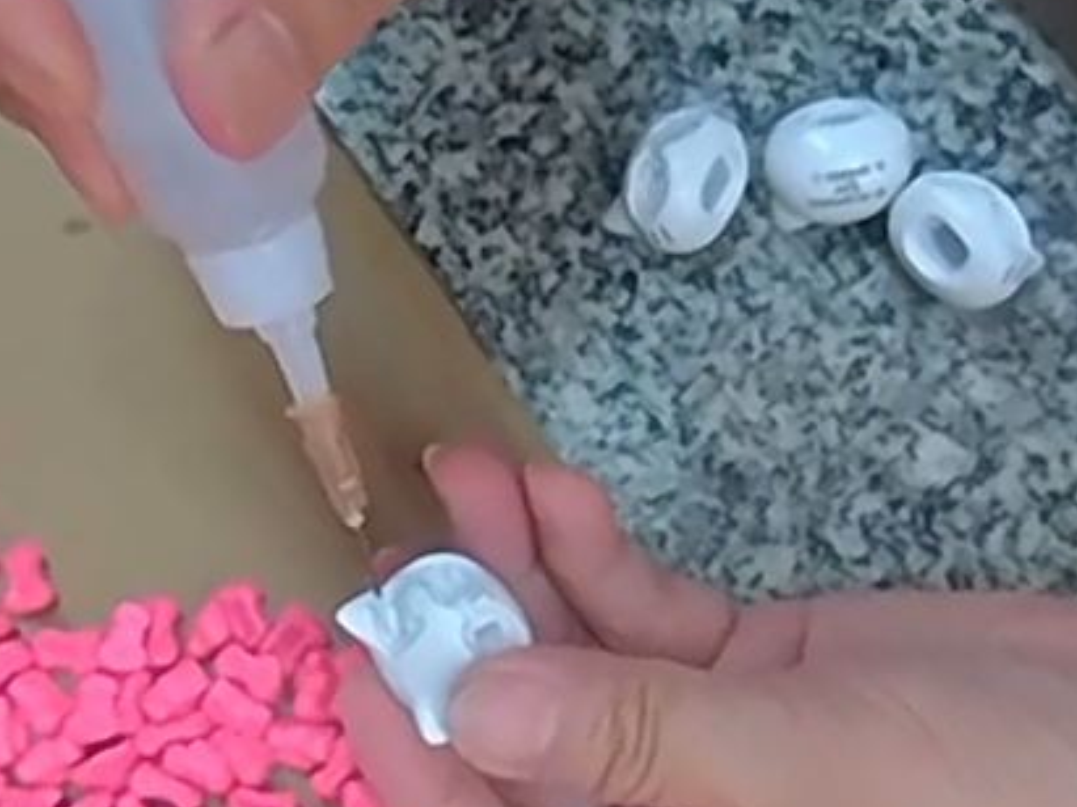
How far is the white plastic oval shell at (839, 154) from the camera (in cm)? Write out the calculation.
Edge pixels: (762, 160), (916, 160)
Real size ≈ 2.8 cm
Size in the image = 916 - 762 = 154 px
Focal length ≈ 1600 px
Distance from the camera = focal length · real size / size in the image = 1600 · 2.8 / 154 = 29.1 cm
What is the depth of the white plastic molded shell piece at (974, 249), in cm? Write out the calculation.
Edge pixels: (907, 183), (1016, 293)
Real size ≈ 2.8 cm
Size in the image = √((1016 - 907)² + (293 - 183)²) = 155 px
Distance from the camera = focal length · real size / size in the image = 1600 · 2.8 / 155 = 28.9 cm
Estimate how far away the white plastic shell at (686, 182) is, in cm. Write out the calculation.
Edge pixels: (718, 112), (652, 249)
Real size ≈ 2.8 cm
Size in the image = √((718 - 652)² + (249 - 112)²) = 152 px
Distance from the camera = focal length · real size / size in the image = 1600 · 2.8 / 152 = 29.5 cm
